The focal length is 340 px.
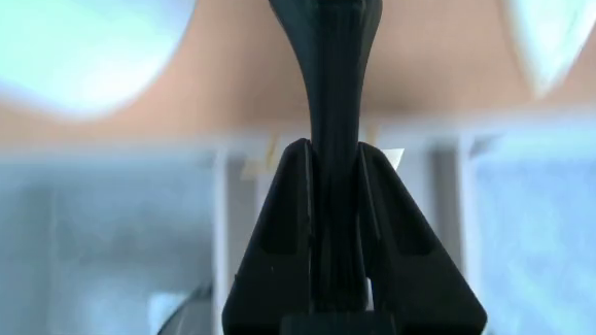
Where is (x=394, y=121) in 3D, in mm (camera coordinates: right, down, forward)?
(62, -30, 214)

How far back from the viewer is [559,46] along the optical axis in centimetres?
19.0

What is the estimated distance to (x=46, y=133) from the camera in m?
0.27

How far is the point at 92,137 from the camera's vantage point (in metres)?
0.26

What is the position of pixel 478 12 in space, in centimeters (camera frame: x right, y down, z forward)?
(11.6, -9.9, 20.8)

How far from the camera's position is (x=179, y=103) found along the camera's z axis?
244 mm

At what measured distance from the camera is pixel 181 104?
0.24m

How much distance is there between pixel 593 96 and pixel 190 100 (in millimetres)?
258

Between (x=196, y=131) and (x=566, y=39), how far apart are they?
24.0 cm

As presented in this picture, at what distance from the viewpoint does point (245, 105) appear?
23.4cm

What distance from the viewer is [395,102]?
21.4 centimetres

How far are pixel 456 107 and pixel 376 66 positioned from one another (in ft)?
0.19

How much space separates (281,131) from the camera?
229mm

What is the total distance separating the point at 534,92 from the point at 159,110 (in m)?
0.25

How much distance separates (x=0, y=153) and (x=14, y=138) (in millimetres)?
17

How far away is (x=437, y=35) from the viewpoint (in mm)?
213

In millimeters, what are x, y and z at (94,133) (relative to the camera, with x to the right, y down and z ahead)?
(-155, -26, 259)
